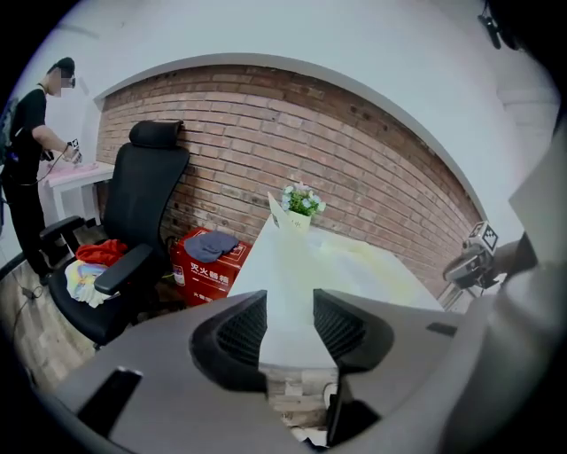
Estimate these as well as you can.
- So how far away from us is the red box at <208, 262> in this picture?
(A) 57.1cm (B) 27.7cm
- A
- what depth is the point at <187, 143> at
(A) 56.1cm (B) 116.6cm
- A
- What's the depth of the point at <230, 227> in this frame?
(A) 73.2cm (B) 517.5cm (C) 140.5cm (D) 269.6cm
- A
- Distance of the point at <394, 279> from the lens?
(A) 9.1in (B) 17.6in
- B
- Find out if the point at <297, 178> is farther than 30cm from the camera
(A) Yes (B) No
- A
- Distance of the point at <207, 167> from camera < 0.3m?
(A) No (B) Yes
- A
